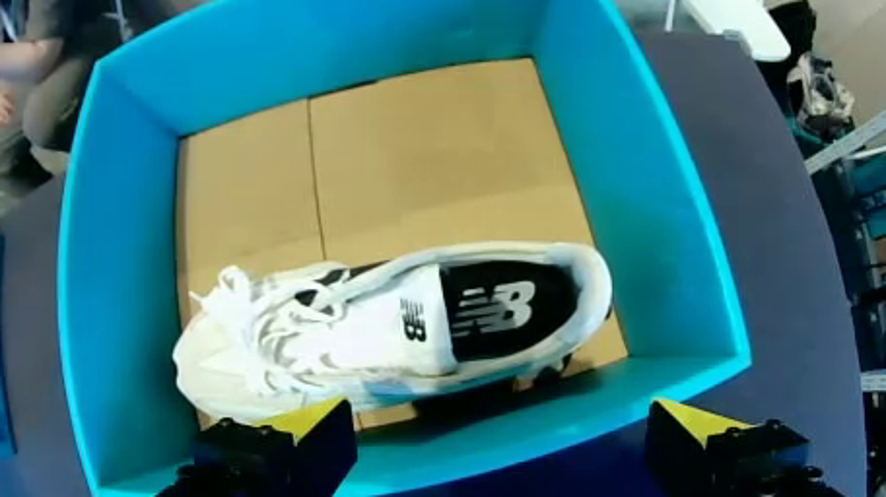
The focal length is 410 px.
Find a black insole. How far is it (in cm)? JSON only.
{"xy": [506, 303], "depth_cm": 25.9}
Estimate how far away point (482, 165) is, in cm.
32.6
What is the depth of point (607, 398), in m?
0.189
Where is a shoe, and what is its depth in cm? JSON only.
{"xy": [442, 321], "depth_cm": 18.7}
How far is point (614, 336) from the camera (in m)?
0.307
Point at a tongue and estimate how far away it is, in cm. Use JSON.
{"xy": [393, 327], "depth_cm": 19.1}
